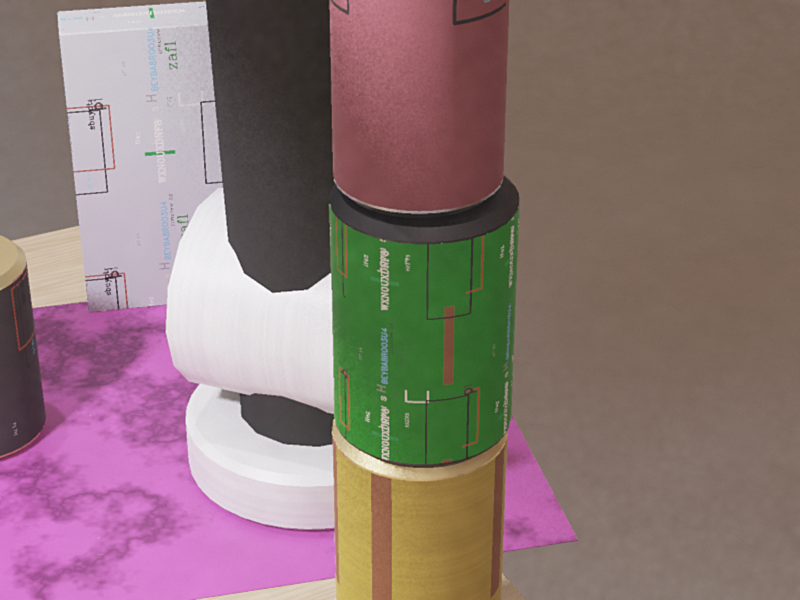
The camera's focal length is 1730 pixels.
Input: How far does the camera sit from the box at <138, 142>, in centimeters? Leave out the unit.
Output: 103.3
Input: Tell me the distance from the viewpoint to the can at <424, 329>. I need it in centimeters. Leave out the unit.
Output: 65.9
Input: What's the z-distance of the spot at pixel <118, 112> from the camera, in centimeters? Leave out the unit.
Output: 102.1
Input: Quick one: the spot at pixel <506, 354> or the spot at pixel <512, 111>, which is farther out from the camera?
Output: spot at pixel <512, 111>
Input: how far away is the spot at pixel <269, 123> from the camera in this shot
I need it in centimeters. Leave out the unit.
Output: 80.0
